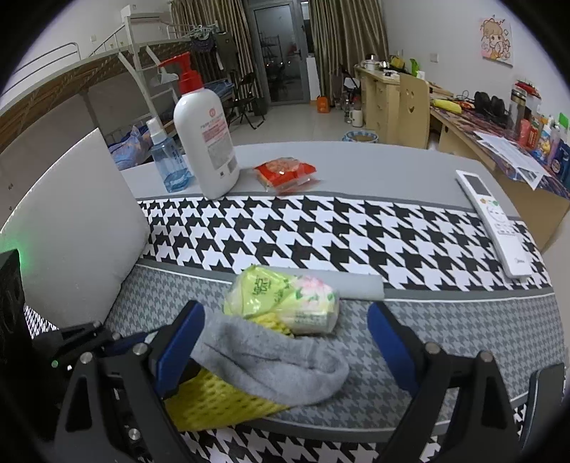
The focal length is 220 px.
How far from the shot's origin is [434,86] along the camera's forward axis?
3.531ft

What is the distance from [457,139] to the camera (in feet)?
1.542

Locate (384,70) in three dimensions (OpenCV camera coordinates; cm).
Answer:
(108.0, -187.4, 162.8)

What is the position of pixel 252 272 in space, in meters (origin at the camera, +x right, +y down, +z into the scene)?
(-0.024, 0.022, 0.158)

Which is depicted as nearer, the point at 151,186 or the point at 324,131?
the point at 151,186

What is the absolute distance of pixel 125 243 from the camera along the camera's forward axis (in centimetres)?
20.6

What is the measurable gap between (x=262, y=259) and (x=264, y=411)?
134 mm

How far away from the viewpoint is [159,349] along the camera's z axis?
0.222 feet

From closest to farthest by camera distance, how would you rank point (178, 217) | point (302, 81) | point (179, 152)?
point (178, 217), point (179, 152), point (302, 81)

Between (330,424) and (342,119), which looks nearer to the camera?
(330,424)

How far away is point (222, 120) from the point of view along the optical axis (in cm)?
24.0

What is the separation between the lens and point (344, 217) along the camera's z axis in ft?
0.751

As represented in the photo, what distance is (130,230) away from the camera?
0.211 m

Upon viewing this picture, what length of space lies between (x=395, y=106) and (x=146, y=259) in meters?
1.675

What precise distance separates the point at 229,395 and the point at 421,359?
11.4 cm

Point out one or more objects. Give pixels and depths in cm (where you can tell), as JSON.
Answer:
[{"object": "sponge", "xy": [217, 402], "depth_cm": 10.9}, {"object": "white pump bottle", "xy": [206, 142], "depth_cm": 22.6}, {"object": "sock", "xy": [270, 360], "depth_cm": 12.1}, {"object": "white foam block", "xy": [71, 228]}, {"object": "white remote", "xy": [495, 221]}, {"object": "yellow-green tissue pack", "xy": [285, 299], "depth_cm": 14.1}]

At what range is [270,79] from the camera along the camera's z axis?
296.4 cm

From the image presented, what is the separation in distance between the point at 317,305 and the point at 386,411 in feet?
0.310
